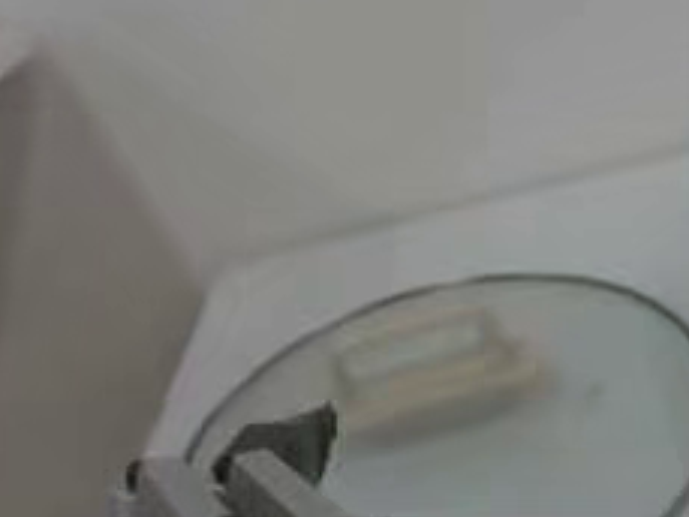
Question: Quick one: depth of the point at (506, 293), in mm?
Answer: 594 millimeters.

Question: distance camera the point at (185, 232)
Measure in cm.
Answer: 76.1 centimeters.

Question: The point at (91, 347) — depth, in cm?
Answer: 81.0 centimeters.

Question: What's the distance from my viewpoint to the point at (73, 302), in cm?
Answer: 79.4 centimeters.

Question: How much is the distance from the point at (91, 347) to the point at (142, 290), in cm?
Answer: 6.6 centimeters.

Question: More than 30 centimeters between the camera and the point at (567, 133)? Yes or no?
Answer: Yes.

